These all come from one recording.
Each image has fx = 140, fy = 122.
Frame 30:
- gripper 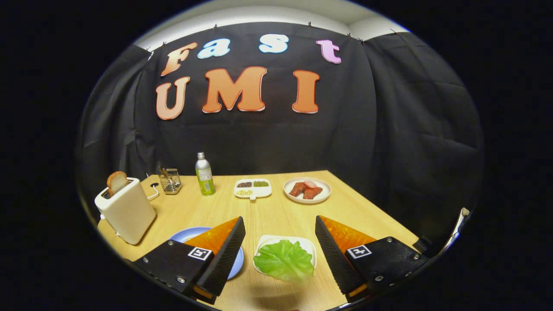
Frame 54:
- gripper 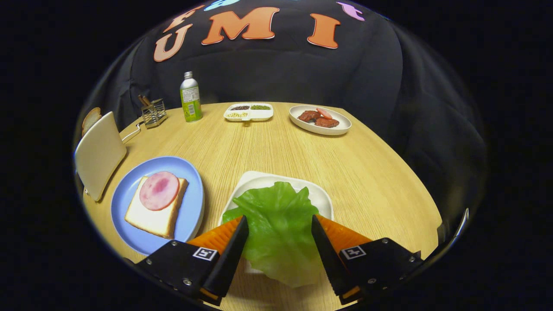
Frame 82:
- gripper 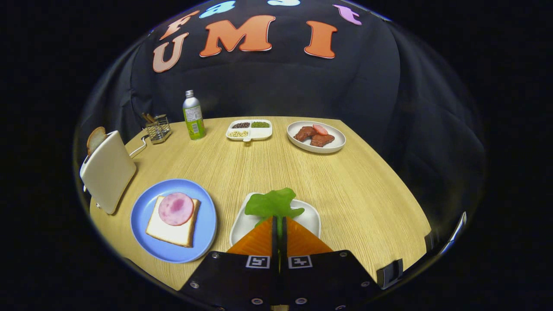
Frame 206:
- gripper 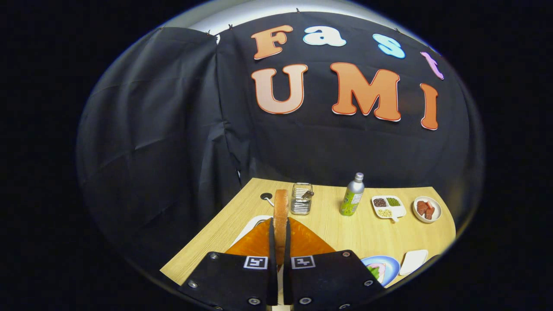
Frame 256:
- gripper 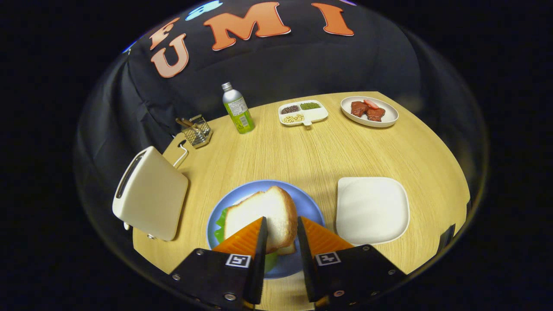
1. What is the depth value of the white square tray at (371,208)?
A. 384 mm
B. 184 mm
B
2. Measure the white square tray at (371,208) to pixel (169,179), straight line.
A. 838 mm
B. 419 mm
B
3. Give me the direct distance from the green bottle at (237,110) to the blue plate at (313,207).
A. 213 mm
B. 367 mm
B
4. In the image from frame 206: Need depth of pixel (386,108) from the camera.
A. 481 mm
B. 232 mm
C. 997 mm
A
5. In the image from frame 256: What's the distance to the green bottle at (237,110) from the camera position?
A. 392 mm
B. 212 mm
A
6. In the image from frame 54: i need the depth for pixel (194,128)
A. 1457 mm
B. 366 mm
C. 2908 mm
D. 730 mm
B
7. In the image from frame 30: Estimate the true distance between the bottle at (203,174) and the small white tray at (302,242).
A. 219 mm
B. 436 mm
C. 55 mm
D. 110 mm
B
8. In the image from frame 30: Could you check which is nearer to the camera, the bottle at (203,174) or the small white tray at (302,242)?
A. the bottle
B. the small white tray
B
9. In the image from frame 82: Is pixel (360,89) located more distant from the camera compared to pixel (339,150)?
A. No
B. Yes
B
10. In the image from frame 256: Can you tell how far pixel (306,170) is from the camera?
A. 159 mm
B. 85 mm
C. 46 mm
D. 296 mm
D
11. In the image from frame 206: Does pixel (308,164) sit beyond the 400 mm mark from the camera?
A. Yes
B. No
A
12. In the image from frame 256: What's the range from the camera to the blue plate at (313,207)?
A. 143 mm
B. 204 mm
B
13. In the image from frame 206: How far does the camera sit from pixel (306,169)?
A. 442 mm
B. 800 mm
B
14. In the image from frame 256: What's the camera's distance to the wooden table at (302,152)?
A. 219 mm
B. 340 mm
B
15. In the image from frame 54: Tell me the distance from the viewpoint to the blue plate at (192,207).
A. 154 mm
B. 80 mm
A
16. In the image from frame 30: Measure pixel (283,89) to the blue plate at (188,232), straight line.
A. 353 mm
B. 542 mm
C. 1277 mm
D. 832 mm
D
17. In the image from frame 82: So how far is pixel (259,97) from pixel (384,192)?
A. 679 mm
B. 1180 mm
A
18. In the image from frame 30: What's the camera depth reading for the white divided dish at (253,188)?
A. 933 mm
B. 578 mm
B
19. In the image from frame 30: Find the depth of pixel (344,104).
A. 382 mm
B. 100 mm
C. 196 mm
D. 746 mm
D
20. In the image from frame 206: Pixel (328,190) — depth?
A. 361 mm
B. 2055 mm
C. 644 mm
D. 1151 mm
C
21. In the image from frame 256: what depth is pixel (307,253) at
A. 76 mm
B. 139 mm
A
